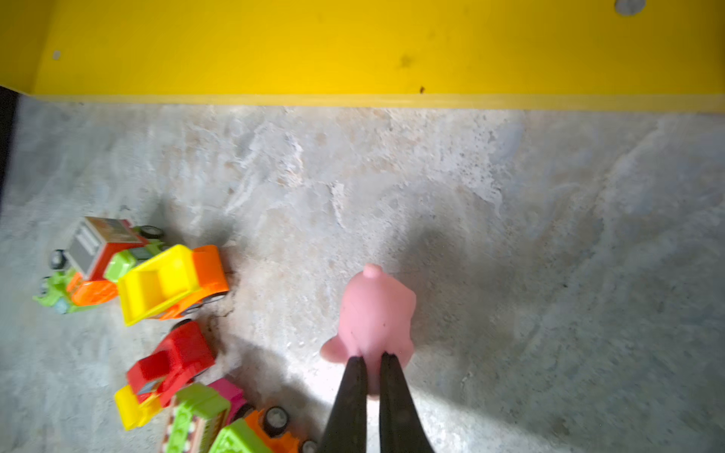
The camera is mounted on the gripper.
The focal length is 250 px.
point x=232, y=62 z-depth:
7 inches
point x=369, y=367 or point x=103, y=99 farther away:
point x=103, y=99
measured depth of point x=230, y=400:
5 inches
point x=252, y=151 distance to camera:
6 inches
point x=241, y=155 camera depth:
7 inches
spatial distance point x=103, y=99 to point x=369, y=367:
12 inches
